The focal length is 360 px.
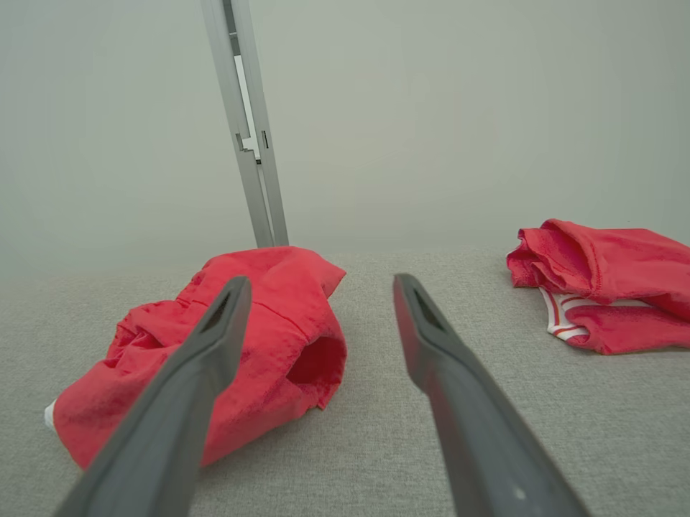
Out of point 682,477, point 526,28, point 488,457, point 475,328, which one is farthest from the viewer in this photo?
point 526,28

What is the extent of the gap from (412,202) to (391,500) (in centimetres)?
63.9

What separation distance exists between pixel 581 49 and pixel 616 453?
0.695 m

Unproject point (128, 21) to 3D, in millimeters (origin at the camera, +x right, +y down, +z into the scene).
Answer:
(-405, -446, 617)

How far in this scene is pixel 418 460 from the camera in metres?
0.217

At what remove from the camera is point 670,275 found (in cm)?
31.3

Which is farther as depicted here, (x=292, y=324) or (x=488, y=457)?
(x=292, y=324)

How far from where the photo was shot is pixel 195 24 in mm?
622

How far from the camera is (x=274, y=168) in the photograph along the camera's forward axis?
743 mm

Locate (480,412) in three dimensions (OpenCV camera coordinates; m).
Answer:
(0.026, 0.029, 0.070)

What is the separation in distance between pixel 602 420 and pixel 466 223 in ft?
1.947

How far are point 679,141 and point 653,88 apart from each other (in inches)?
4.87

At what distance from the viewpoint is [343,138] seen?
0.714 metres

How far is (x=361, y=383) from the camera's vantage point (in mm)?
269

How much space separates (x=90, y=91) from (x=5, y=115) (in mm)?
224

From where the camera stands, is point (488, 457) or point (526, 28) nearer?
point (488, 457)

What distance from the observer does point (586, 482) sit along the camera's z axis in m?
0.203

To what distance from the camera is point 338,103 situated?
0.684 m

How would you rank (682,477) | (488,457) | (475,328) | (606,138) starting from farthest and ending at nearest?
(606,138) → (475,328) → (682,477) → (488,457)

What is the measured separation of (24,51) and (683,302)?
3.500ft

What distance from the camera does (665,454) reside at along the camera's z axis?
0.214 metres

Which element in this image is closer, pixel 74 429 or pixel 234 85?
pixel 74 429

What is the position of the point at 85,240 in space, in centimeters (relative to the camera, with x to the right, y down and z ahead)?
(-64.2, -4.4, 82.0)
